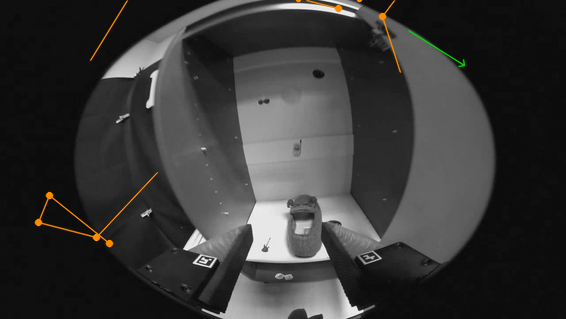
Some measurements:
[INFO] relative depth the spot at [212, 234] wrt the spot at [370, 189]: -10.0 centimeters
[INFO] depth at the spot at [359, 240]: 9.2 centimeters
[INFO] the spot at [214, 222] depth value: 21.5 centimeters
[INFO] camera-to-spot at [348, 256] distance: 7.3 centimeters
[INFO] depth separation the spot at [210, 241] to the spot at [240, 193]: 25.3 centimeters
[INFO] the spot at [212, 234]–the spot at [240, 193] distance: 16.1 centimeters
